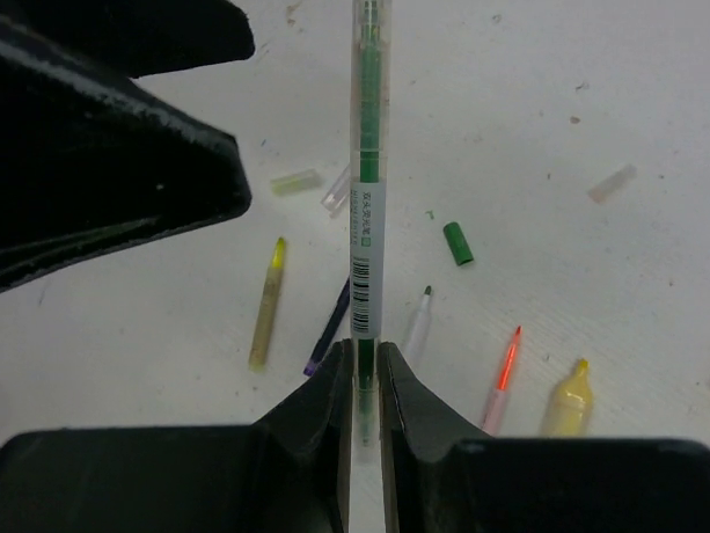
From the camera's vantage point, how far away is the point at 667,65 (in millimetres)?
321

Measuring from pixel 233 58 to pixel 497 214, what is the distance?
0.770ft

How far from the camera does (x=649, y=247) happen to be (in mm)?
298

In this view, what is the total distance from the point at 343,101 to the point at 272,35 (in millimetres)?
103

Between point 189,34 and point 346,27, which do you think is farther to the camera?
point 346,27

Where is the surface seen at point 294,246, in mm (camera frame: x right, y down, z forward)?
(-48, -16, 366)

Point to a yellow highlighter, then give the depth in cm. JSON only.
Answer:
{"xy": [565, 399], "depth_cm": 28.4}

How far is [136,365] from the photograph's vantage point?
38.1 cm

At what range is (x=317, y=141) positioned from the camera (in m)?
0.381

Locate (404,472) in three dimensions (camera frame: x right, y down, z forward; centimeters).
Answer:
(0.5, 1.9, 4.2)

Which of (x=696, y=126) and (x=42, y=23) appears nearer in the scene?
(x=42, y=23)

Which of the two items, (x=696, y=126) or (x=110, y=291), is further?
(x=110, y=291)

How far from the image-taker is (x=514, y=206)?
1.074ft

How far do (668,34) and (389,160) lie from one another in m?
0.223

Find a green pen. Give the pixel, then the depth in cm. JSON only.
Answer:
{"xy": [365, 211], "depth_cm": 12.0}

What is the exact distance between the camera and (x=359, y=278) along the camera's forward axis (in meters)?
0.128

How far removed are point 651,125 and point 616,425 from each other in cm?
20.9

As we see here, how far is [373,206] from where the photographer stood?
4.69 inches

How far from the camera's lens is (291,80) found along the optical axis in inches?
15.81
